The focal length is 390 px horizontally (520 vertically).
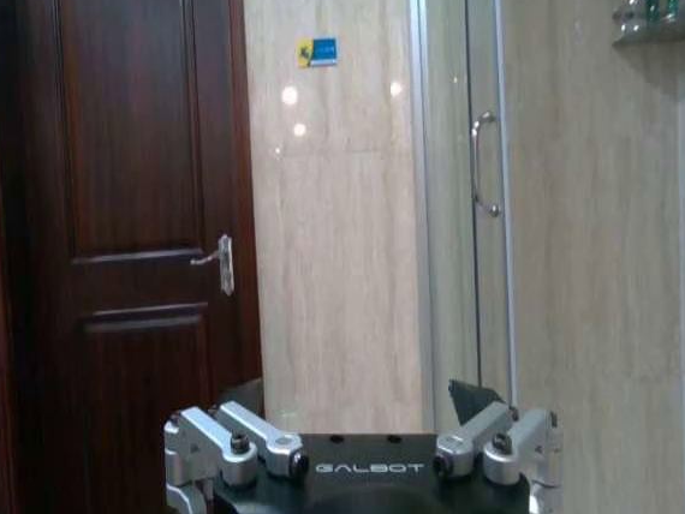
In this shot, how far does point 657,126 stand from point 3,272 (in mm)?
2142

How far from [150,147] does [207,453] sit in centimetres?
133.9

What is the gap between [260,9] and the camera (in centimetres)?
122.8

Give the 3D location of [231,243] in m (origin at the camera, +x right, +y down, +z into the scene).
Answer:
(-0.371, -0.036, 1.301)

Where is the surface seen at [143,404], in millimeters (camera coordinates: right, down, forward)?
(-667, 370, 1293)

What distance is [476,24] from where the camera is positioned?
84.2cm

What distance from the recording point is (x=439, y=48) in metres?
1.244

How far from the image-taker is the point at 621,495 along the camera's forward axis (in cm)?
133.1

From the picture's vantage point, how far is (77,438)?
50.20 inches

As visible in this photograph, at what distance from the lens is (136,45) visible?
129.2 centimetres

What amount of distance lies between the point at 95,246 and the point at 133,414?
1.443 ft

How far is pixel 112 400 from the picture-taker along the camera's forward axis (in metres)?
1.284

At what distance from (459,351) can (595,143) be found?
2.333 feet

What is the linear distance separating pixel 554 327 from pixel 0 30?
6.286 ft

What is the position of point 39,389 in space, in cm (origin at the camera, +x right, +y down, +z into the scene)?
(-99.3, 32.6, 125.2)

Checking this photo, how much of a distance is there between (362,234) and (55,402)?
1094 mm

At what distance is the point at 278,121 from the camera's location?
1.229 meters

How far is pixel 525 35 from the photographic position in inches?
51.55
